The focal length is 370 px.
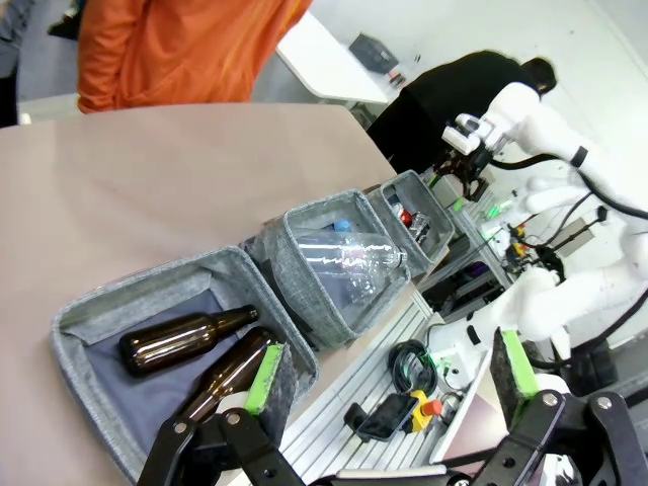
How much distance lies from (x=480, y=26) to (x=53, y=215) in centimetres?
353.9

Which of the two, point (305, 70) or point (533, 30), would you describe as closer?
point (305, 70)

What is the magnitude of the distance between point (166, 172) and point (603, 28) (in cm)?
382.2

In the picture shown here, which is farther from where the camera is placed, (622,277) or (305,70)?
(305,70)

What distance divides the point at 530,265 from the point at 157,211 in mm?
2179

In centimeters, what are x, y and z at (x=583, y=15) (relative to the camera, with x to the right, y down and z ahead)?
(244.1, -218.6, 229.3)

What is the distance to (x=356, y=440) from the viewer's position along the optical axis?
27.00 inches

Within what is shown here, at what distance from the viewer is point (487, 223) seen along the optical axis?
1.961m

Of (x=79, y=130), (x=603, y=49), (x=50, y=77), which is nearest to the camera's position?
(x=79, y=130)

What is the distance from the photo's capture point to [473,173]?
769mm

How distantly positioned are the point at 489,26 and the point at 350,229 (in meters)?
3.134

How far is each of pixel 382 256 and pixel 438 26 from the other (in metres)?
3.004

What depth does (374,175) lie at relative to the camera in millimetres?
1109

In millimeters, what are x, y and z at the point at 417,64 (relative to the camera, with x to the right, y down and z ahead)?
(843, -1654, 2942)

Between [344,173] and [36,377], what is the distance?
2.809 feet

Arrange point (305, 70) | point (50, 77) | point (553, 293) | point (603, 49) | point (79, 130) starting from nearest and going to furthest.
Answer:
point (79, 130)
point (553, 293)
point (305, 70)
point (50, 77)
point (603, 49)

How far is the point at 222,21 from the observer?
24.38 inches

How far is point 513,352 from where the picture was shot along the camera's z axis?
0.121m

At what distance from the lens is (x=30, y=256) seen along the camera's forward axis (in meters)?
0.357

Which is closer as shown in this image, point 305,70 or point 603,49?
point 305,70

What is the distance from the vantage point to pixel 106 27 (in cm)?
51.3

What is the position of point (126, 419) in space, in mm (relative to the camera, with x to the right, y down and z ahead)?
(-226, 196, 345)

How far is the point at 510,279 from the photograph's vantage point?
1.852 meters
